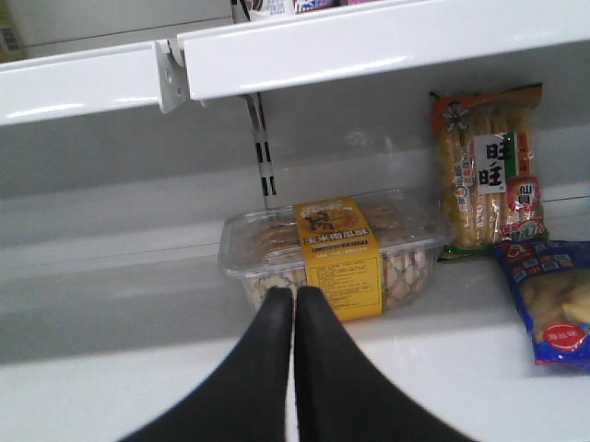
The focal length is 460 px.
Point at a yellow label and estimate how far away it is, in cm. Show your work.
Position in the image: (336, 253)
Edges: (305, 266), (379, 251)
Size in the image = √((379 - 305)² + (266 - 251)²) = 76 px
Physical size ≈ 7.1 cm
Depth = focal length × physical size / size in the image = 460 × 7.1 / 76 = 43.0 cm
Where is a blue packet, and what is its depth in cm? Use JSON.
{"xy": [552, 305], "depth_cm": 40.5}
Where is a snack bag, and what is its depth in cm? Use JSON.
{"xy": [488, 169], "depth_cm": 54.0}
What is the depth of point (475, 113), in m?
0.541
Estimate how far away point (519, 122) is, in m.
0.536
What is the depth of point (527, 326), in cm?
40.5
